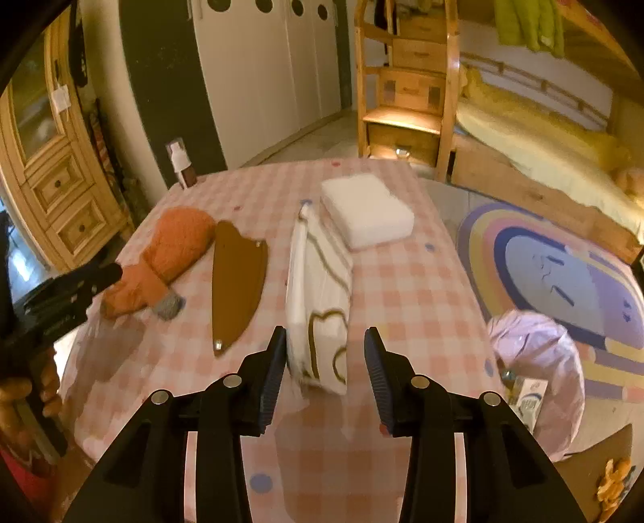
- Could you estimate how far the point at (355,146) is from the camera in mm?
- 1497 mm
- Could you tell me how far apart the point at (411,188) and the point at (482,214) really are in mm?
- 870 mm
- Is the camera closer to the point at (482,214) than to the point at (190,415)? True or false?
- false
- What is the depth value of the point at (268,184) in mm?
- 344 mm
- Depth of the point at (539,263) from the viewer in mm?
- 725 mm
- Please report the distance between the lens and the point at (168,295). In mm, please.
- 196 mm
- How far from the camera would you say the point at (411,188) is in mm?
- 320 mm
